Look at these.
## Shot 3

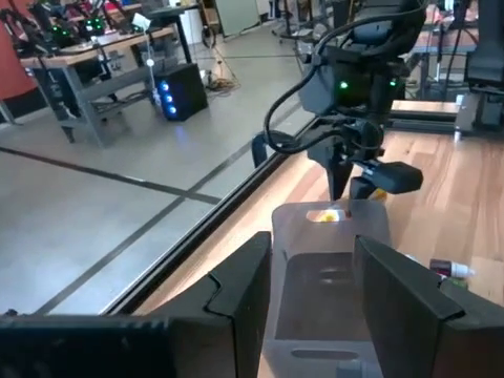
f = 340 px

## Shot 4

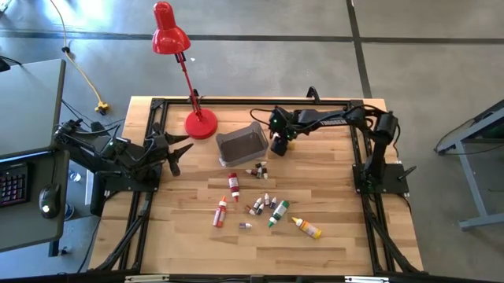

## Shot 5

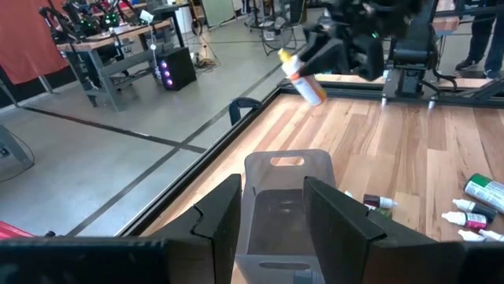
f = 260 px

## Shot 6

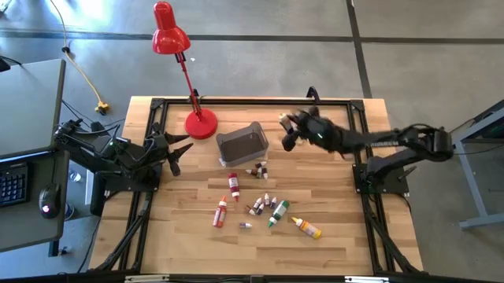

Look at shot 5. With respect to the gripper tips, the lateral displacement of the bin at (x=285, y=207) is 4.3cm to the right.
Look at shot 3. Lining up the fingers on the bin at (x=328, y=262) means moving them 4.2cm to the right and 18.7cm down.
